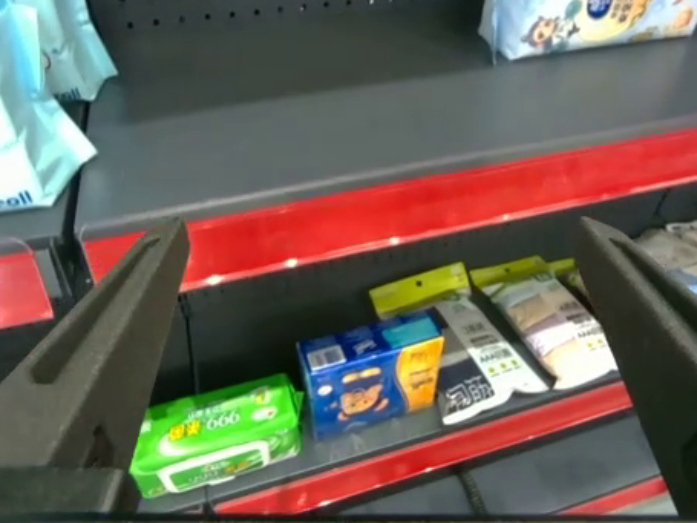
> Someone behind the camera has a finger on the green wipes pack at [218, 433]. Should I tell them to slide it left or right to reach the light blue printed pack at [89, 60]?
Left
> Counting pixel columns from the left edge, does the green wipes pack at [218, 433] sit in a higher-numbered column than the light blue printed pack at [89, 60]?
Yes
